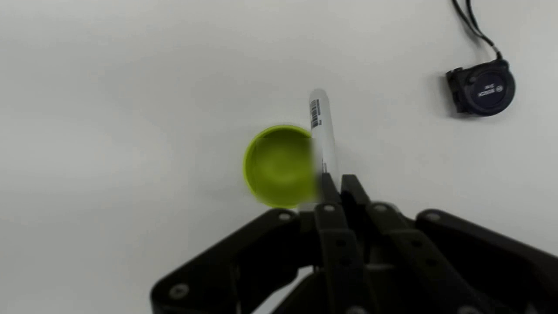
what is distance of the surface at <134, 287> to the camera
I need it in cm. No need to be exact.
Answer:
45 cm
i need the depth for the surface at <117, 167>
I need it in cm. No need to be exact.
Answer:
42 cm
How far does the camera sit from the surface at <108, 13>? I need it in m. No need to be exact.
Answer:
0.39 m
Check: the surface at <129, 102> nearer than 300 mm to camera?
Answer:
no
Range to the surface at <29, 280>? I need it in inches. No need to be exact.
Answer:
18 in
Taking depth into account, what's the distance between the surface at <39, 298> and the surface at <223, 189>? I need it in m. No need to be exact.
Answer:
0.31 m
